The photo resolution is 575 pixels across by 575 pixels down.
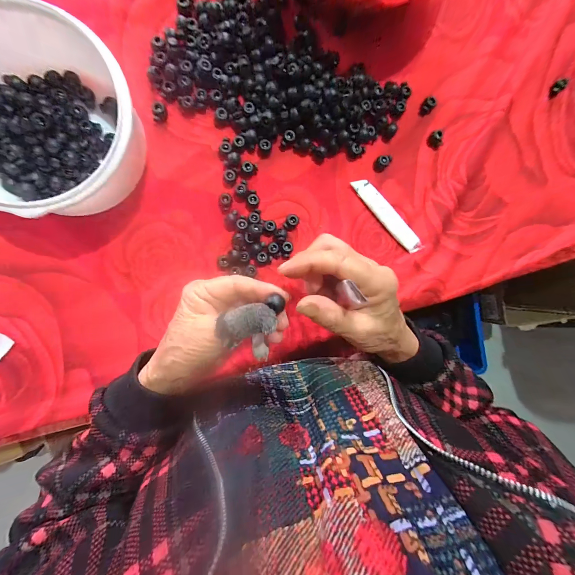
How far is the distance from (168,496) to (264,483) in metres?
0.07

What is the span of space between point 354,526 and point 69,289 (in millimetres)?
337

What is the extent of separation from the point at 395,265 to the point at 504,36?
320 mm

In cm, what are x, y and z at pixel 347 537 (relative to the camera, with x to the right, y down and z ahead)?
(3.1, 13.0, 13.6)

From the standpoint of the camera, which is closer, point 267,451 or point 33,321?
point 267,451

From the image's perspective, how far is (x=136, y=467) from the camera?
0.701ft

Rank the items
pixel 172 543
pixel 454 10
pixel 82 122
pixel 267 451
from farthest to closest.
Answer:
1. pixel 454 10
2. pixel 82 122
3. pixel 267 451
4. pixel 172 543

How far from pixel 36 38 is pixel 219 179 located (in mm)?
194

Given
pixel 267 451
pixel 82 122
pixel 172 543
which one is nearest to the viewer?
pixel 172 543

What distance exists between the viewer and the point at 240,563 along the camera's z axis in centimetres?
13.6

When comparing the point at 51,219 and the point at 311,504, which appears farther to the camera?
the point at 51,219

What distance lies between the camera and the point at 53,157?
26.0cm

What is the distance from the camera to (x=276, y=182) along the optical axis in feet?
1.02

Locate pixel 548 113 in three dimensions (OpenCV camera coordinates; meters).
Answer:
(0.341, -0.227, 0.341)

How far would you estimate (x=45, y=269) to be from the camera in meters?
0.28

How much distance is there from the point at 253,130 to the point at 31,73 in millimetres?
218

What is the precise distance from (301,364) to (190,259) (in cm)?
17.6

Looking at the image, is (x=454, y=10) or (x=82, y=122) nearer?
(x=82, y=122)

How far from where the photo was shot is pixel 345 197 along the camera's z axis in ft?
1.03

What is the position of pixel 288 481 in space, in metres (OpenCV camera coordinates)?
(0.000, 0.126, 0.170)

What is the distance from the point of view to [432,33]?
319mm

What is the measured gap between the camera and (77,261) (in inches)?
11.35

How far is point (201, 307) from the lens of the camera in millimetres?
211
